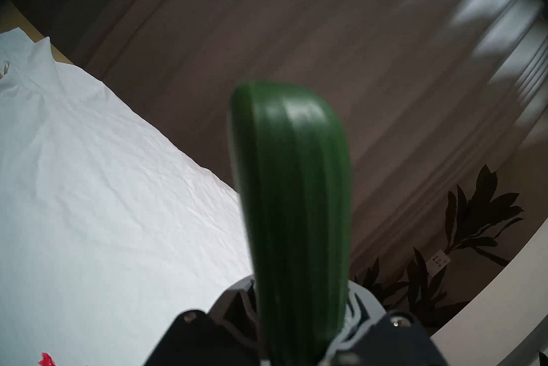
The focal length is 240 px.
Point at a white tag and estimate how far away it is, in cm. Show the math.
Position in the image: (438, 261)
Endpoints: (427, 271), (445, 254)
Size in pixels = √((445 - 427)² + (271 - 254)²) = 25 px
Real size ≈ 12.4 cm
Depth = focal length · real size / size in pixels = 240 · 12.4 / 25 = 119.0 cm
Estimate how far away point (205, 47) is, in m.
0.822
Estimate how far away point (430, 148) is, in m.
1.218
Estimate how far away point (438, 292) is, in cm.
120.2
